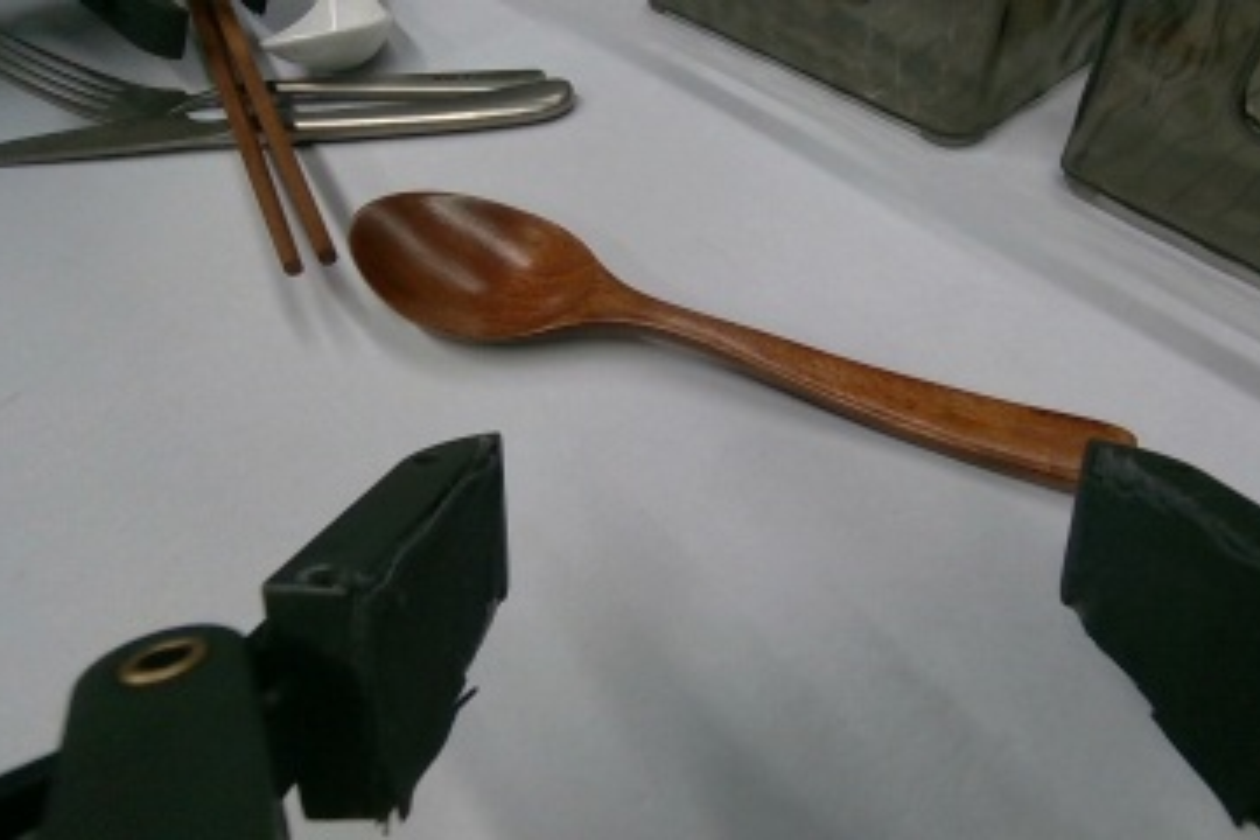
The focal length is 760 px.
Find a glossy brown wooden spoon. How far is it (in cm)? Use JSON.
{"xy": [484, 274], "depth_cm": 17.7}
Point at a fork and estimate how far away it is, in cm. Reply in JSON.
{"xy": [78, 89], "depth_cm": 26.6}
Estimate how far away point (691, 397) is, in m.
0.169
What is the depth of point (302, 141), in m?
0.246
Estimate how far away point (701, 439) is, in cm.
16.1
